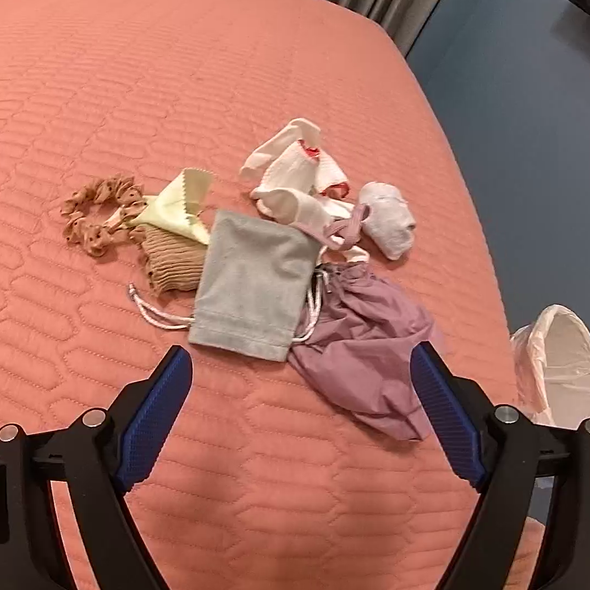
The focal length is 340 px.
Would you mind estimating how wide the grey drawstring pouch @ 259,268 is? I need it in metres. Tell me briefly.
Just about 0.071 m.
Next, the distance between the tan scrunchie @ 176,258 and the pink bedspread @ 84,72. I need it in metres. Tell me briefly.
About 0.343 m apart.
